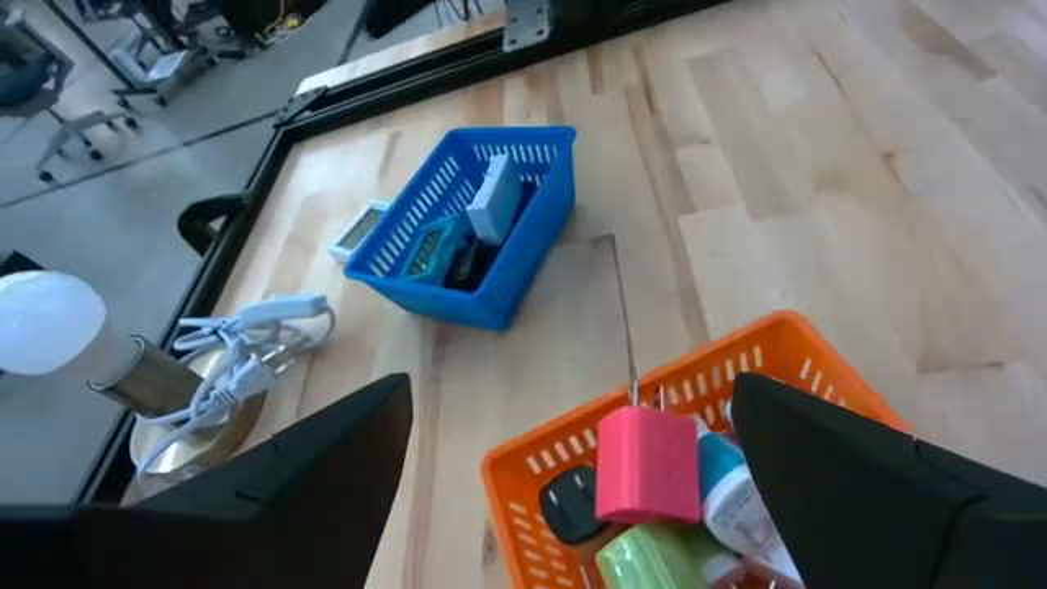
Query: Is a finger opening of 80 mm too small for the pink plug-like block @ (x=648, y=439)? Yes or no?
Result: No
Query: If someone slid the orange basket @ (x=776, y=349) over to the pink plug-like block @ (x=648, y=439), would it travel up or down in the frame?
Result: Down
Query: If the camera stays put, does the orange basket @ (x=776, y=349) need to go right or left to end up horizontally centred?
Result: Left
